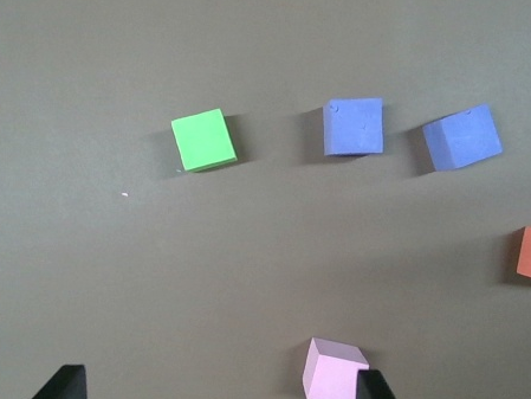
The end effector points straight at the purple block at (354, 122) after shifting 128 millimetres right and 141 millimetres up.
For alignment with the green block at (201, 134), the direction of travel is left.
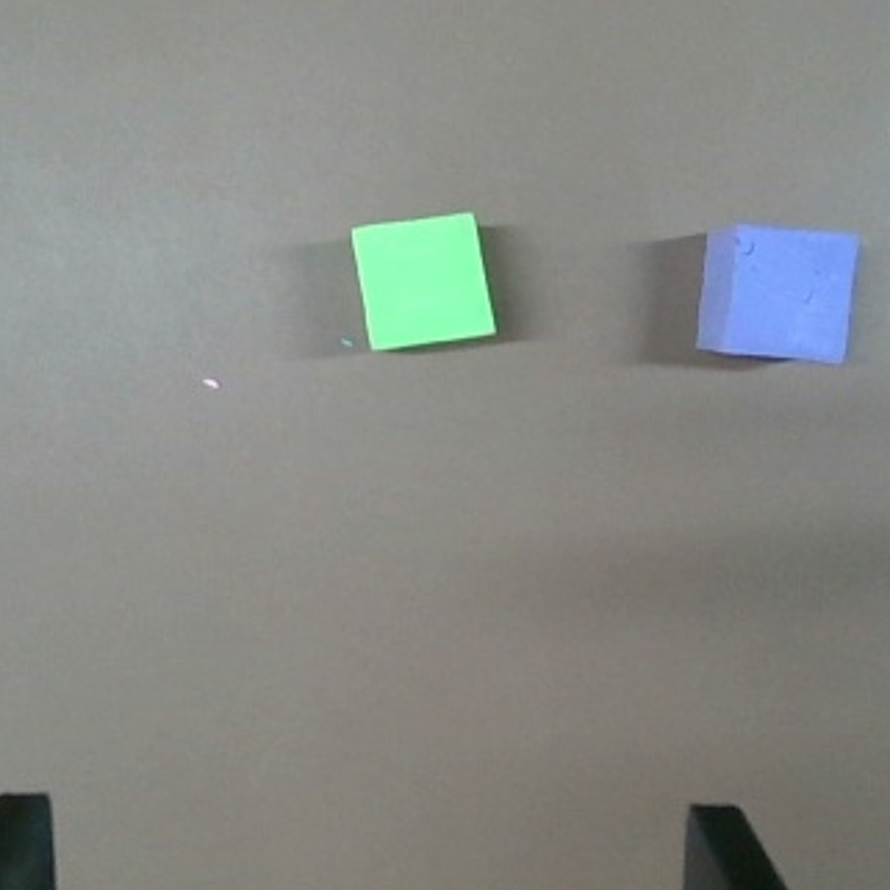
The end effector points straight at the green block at (420, 267) after shifting 1 millimetre right and 119 millimetres up.
For alignment with the purple block at (777, 286), the direction of travel is right.
